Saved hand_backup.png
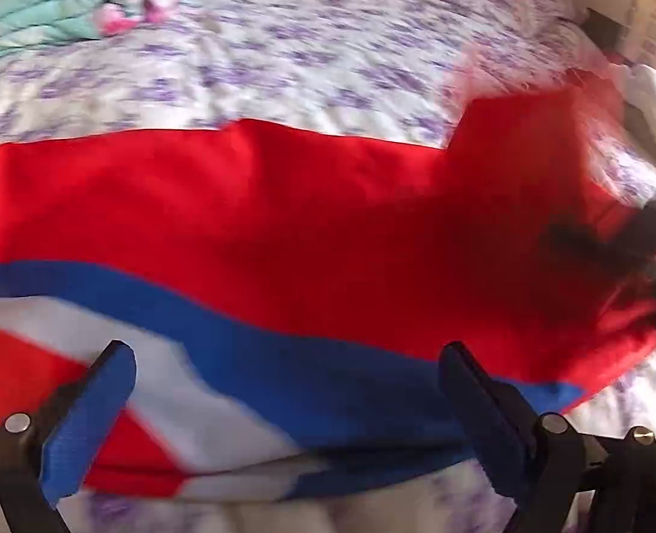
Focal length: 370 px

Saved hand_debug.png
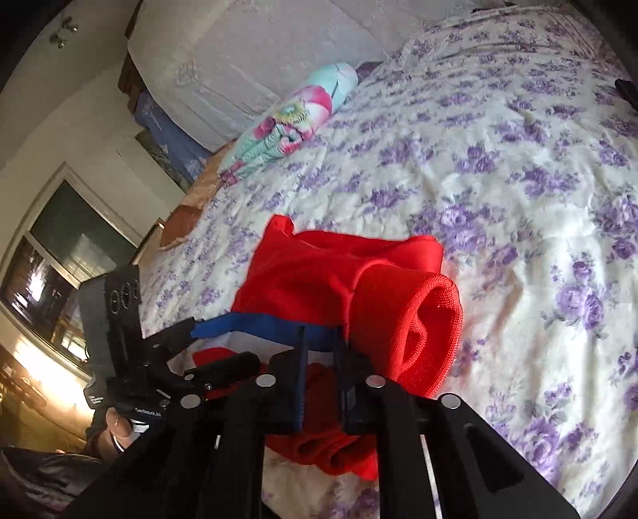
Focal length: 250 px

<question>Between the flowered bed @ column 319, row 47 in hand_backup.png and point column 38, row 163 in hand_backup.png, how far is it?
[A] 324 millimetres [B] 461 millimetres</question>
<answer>[A] 324 millimetres</answer>
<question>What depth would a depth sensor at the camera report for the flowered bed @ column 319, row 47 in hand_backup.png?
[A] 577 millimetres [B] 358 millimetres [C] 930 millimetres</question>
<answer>[B] 358 millimetres</answer>
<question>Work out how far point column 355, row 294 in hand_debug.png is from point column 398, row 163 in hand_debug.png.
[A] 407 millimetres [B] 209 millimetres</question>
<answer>[B] 209 millimetres</answer>
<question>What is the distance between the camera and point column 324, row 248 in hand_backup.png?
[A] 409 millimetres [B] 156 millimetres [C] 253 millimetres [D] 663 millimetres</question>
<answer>[B] 156 millimetres</answer>
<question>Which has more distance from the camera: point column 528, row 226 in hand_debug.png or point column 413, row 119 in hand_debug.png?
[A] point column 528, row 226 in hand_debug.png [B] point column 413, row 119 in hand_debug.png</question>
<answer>[B] point column 413, row 119 in hand_debug.png</answer>
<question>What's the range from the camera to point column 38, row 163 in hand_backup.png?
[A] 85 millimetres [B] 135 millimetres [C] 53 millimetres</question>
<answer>[B] 135 millimetres</answer>
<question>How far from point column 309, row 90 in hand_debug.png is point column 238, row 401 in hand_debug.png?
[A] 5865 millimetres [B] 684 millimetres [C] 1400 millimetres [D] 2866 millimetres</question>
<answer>[B] 684 millimetres</answer>
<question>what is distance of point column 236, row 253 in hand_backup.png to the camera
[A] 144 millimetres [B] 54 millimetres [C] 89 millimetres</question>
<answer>[A] 144 millimetres</answer>
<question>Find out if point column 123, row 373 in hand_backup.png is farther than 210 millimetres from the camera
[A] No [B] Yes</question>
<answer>[A] No</answer>
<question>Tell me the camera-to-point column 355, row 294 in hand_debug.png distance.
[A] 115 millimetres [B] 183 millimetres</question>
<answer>[A] 115 millimetres</answer>
